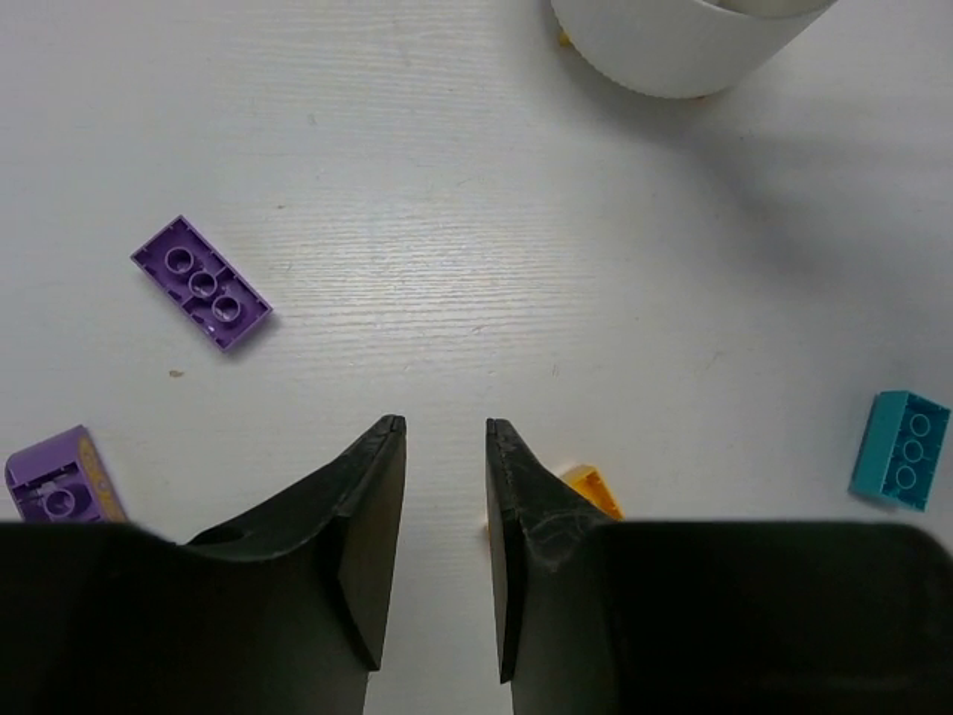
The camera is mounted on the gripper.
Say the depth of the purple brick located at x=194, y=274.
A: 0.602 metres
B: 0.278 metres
B
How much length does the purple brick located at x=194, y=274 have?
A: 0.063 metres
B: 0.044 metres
A
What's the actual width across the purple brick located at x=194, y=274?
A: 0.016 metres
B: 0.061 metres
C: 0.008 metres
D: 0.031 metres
D
